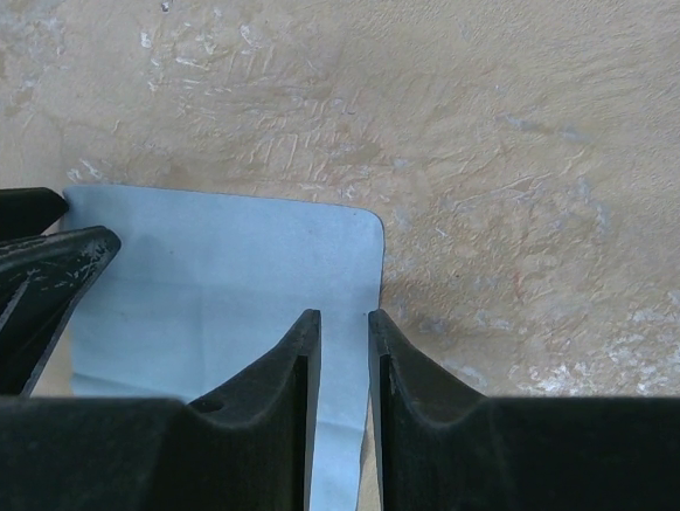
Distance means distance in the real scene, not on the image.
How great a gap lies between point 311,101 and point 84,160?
0.10m

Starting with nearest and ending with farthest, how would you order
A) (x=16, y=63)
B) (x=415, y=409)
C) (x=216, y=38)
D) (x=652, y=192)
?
(x=415, y=409) < (x=652, y=192) < (x=216, y=38) < (x=16, y=63)

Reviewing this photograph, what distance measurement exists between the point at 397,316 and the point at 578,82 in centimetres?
9.6

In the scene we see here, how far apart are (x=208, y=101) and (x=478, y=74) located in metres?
0.10

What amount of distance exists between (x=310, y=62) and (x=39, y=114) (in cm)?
11.6

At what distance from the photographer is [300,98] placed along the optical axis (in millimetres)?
162

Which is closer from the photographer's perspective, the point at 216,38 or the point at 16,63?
the point at 216,38

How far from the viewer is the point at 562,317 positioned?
0.15 m

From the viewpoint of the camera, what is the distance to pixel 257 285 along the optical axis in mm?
179

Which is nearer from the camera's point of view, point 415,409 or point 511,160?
point 415,409

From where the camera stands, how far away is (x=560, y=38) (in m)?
0.14

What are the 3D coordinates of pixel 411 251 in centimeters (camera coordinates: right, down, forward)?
(2.5, -0.1, 16.3)

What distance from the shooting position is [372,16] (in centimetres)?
15.2

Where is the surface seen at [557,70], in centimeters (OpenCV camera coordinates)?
(6.8, -5.8, 14.2)

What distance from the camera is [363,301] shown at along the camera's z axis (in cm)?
17.0

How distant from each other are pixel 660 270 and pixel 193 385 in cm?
18.1

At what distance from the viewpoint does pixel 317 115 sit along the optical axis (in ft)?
0.53

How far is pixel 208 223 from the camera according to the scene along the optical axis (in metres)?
0.18

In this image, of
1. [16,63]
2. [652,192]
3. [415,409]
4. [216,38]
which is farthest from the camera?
[16,63]

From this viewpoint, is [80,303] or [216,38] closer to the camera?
[216,38]

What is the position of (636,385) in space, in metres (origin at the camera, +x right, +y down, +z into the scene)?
(0.102, 0.045, 0.153)

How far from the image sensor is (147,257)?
7.41 inches

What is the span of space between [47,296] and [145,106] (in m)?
0.08
